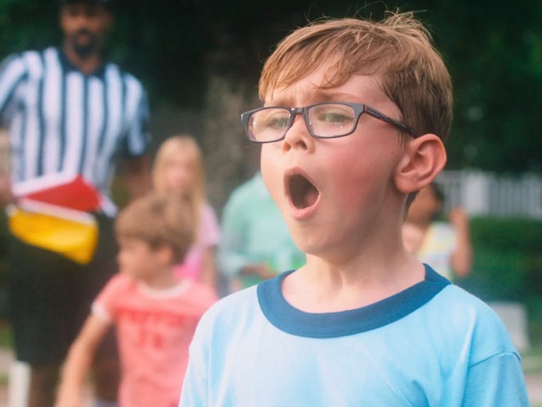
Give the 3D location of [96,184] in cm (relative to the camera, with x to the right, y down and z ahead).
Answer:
(-77, -8, 597)

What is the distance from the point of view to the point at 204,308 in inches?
209

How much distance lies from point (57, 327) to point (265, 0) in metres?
8.71

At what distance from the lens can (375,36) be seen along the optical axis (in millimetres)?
2209

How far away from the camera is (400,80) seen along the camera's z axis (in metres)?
2.18

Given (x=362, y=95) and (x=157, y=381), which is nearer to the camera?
(x=362, y=95)

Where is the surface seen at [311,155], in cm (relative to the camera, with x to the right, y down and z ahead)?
(6, -8, 210)

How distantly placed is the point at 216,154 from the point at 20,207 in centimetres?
869

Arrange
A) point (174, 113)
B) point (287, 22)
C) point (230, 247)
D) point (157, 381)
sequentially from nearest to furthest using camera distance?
point (157, 381) → point (230, 247) → point (287, 22) → point (174, 113)

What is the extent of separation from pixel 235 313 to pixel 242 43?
41.0 feet

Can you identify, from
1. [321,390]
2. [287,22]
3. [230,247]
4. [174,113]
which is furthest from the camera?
[174,113]

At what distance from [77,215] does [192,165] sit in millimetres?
1764

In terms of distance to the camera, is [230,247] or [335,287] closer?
[335,287]

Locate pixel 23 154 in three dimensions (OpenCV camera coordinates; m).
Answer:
(-1.06, -0.21, 5.85)

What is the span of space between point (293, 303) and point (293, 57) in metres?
0.40

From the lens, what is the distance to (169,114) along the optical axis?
24.0 m

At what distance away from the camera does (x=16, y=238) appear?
577 cm

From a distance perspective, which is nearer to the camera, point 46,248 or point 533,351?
point 46,248

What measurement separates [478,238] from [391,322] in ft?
63.2

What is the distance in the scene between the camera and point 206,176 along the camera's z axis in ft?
47.2

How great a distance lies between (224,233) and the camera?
7.20m

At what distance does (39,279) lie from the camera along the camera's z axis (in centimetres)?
574

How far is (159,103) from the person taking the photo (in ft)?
52.3
